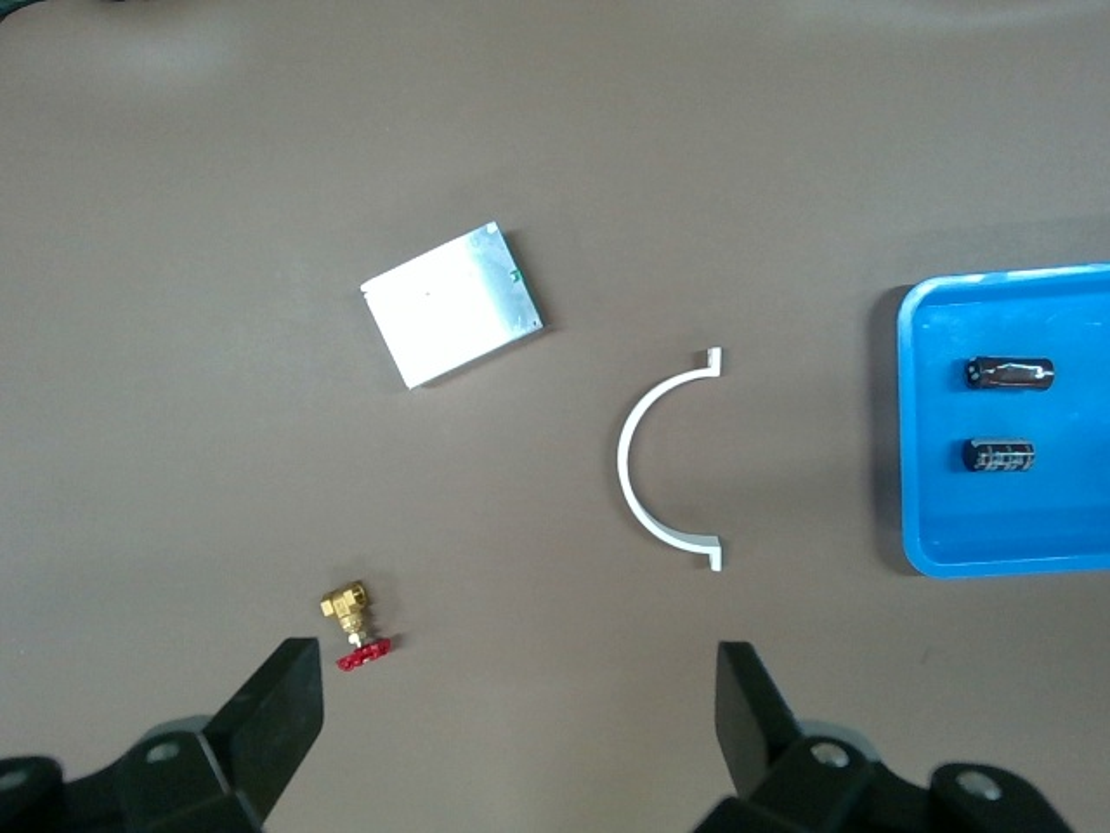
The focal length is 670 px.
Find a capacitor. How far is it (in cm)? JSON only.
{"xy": [984, 455], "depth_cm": 58.1}
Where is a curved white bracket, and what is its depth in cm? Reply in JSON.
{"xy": [706, 545], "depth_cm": 60.2}
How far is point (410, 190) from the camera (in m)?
0.61
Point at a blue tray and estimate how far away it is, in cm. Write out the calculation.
Location: (1038, 519)
Opposite edges: (1004, 273), (1004, 573)
Size in the image = 573 − 273 = 300 px
Actual size ≈ 26.0 cm
Depth = focal length × actual size / size in the image = 670 × 26.0 / 300 = 58.1 cm
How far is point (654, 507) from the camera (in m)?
0.62
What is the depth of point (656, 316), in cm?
60.8
